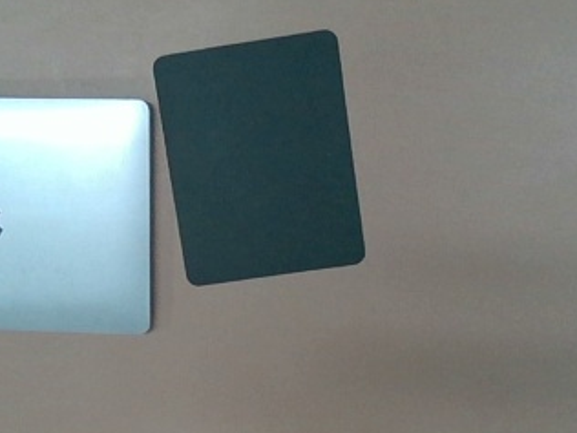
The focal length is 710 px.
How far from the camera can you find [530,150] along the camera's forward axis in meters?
0.640

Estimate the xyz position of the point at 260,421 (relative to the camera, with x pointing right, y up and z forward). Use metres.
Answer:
(-0.027, -0.193, 0.659)

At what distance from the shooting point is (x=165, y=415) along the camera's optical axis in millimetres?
657

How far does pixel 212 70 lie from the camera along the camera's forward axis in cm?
62.7

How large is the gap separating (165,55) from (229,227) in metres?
0.162

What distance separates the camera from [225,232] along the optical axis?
2.104 ft

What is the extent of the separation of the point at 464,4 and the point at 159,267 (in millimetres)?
355

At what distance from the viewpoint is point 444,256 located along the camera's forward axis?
2.124 ft

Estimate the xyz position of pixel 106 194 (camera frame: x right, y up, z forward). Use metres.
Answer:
(-0.162, 0.019, 0.625)

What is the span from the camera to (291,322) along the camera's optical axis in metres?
0.650

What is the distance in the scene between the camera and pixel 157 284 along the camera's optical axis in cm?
64.5

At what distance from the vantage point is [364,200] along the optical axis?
25.23 inches

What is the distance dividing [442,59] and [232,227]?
0.236 m

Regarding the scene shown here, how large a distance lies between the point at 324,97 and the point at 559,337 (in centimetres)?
30.7

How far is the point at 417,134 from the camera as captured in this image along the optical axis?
2.088 ft

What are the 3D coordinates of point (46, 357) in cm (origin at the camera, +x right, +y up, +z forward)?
(-22.8, -13.2, 64.9)

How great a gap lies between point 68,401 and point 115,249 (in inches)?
6.14

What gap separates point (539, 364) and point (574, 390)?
4.1 centimetres
